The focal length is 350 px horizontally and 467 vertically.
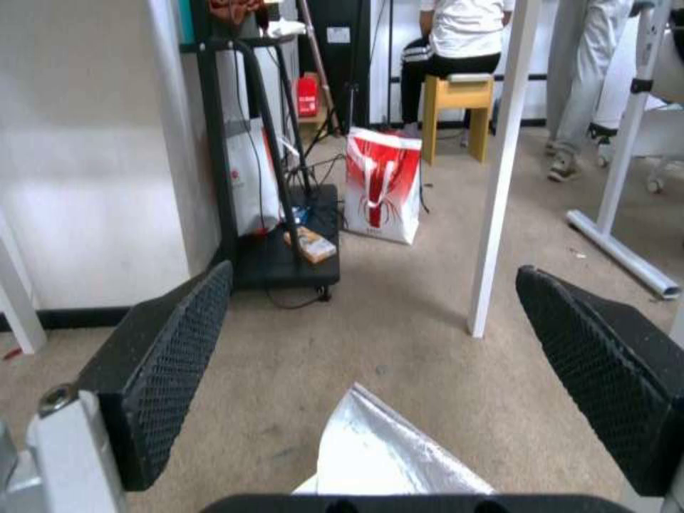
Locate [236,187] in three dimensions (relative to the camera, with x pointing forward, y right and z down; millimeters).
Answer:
(1063, -323, -163)

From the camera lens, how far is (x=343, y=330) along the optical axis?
0.966 metres

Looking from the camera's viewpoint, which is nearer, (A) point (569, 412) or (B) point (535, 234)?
(A) point (569, 412)

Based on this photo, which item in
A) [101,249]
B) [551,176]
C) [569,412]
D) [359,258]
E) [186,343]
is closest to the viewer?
[186,343]

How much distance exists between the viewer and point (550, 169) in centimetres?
202.1

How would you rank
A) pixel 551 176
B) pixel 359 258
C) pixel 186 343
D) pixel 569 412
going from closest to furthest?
pixel 186 343 → pixel 569 412 → pixel 359 258 → pixel 551 176

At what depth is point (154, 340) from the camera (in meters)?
0.072

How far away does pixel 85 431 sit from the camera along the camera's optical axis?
0.056m

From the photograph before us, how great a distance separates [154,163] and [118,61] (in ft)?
0.584

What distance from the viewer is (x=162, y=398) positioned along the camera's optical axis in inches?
2.80

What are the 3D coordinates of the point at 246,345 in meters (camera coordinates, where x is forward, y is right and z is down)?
(0.926, -0.256, 0.176)

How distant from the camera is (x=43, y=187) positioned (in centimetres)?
84.5

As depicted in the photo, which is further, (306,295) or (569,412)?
(306,295)

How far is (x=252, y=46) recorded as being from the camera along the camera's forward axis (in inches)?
35.30

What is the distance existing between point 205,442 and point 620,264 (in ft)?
4.525

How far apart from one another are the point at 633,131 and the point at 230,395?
1.412 m

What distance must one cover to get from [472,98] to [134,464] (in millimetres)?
2202

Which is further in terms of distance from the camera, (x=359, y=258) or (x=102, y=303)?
(x=359, y=258)

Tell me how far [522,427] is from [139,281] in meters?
0.988

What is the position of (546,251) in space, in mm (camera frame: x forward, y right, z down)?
(1283, 769, -18)

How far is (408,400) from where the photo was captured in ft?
2.573

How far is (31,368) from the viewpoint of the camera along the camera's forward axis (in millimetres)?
879

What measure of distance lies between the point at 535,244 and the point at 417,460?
3.927 ft
